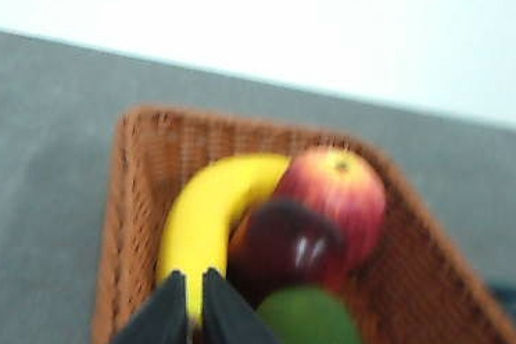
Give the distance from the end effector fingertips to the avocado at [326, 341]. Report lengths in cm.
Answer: 15.1
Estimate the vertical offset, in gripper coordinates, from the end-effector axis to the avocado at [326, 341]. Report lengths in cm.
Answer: down by 9.6
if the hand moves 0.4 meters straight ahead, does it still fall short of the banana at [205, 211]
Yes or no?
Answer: no
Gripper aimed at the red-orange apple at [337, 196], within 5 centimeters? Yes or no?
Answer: no
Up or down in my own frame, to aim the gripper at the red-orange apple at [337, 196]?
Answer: down
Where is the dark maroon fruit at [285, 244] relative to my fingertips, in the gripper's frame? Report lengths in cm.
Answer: right by 4.5, down by 9.3 and forward by 17.7
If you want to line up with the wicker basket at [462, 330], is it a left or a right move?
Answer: right
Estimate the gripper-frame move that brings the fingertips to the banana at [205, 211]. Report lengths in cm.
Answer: right by 0.5, down by 9.4 and forward by 21.4
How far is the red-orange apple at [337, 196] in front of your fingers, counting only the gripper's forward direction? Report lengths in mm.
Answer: 223
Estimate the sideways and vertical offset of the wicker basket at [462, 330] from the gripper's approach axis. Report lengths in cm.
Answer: right by 13.0 and down by 12.7
